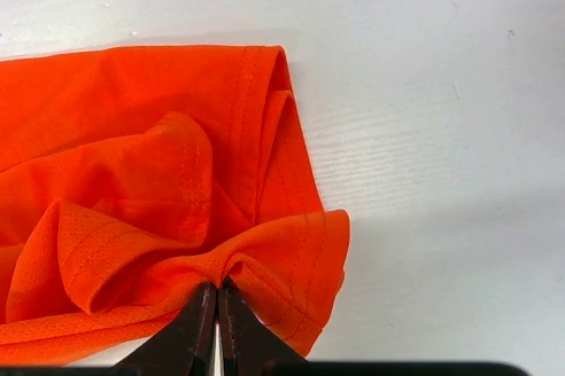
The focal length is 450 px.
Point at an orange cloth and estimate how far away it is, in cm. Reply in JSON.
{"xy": [48, 201], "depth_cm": 20.7}
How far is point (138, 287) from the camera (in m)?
0.180
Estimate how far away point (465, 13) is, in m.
0.222
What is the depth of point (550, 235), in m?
0.234
